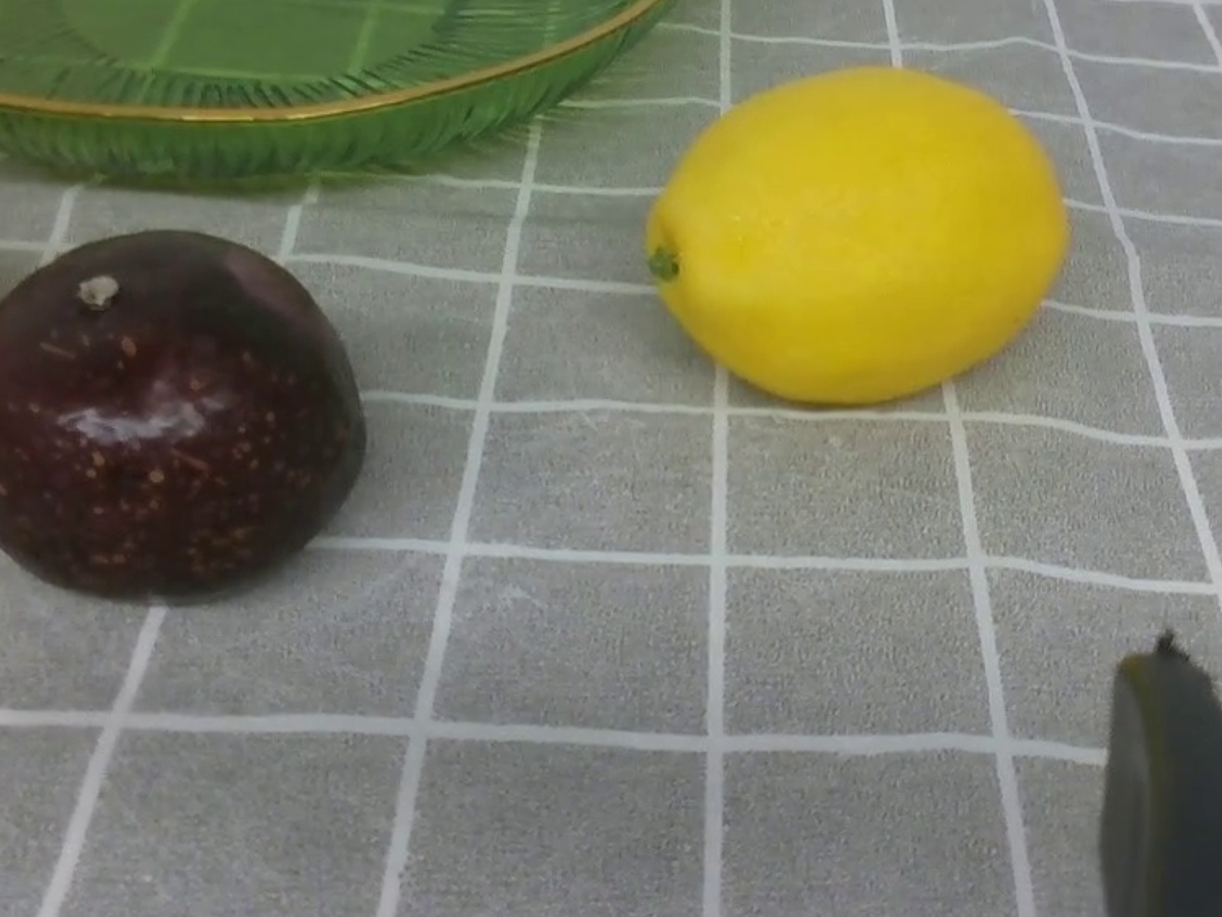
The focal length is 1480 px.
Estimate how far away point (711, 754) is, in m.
0.25
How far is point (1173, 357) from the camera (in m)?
0.34
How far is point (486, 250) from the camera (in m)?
0.34
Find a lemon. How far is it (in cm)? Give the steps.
Location: (856, 237)
Edges: (663, 300), (1050, 171)
Size in pixels = √((1050 - 663)² + (300 - 171)²) = 408 px
Physical size ≈ 8.2 cm
Depth = focal length · physical size / size in pixels = 1480 · 8.2 / 408 = 29.7 cm
